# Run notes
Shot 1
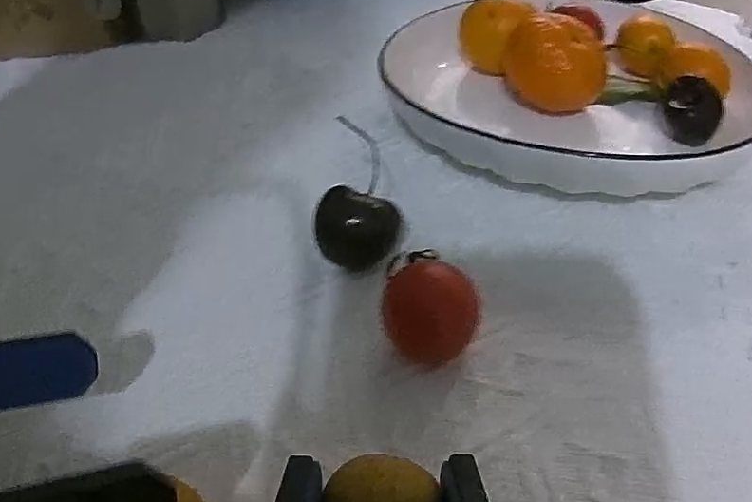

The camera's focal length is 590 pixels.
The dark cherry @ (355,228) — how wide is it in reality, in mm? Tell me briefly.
28 millimetres wide.

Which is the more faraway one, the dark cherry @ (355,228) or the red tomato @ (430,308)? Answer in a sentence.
The more distant is the dark cherry.

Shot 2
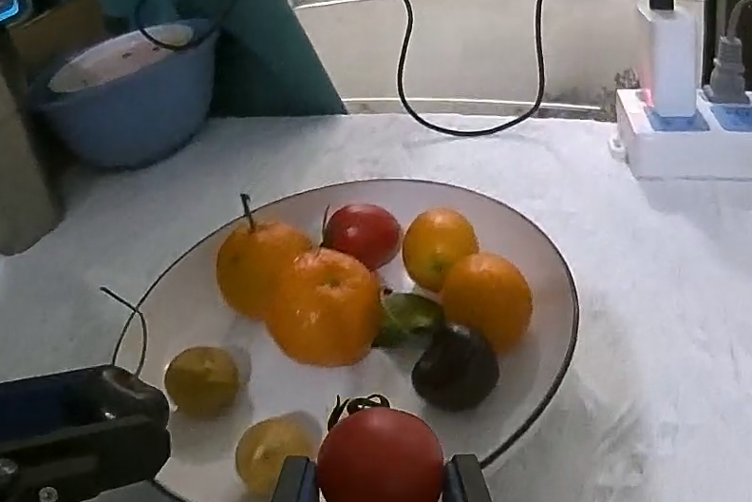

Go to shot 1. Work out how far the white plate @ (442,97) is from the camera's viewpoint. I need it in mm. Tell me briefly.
251 millimetres.

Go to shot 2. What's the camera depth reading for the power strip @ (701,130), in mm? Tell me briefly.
Roughly 268 millimetres from the viewpoint.

